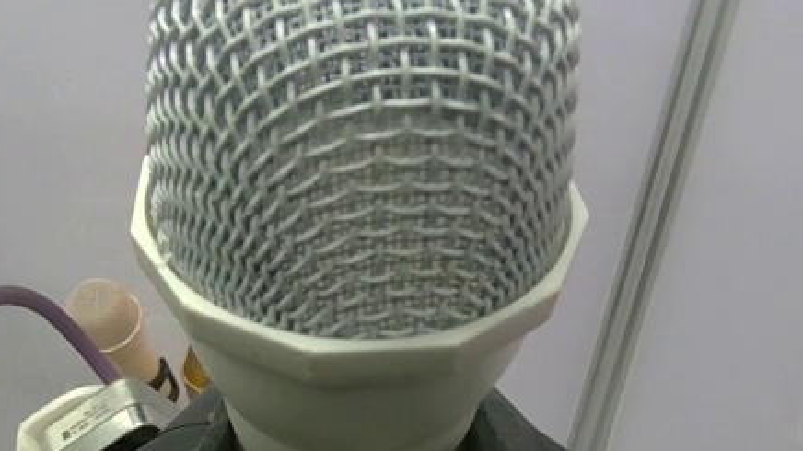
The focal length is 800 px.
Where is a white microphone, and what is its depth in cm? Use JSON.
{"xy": [360, 219], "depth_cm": 7.7}
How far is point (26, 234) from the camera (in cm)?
66.1
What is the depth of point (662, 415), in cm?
80.6
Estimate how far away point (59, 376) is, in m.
0.708
